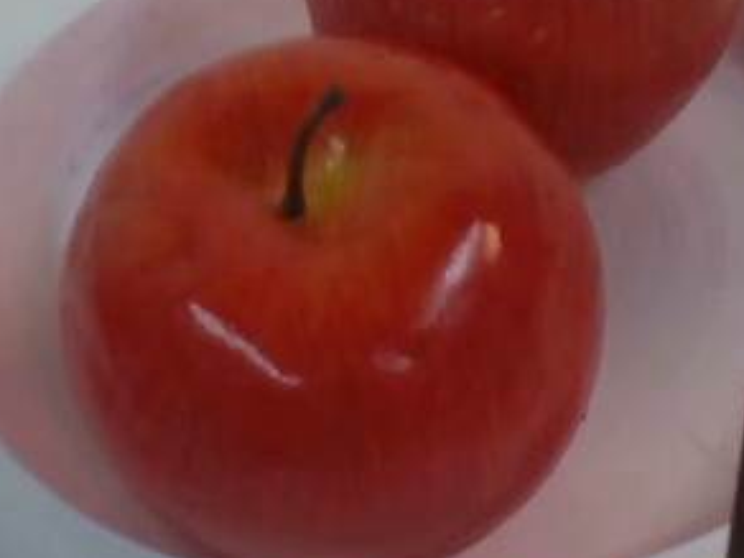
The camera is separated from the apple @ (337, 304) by 20.7 centimetres.
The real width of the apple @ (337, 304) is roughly 8.0 centimetres.
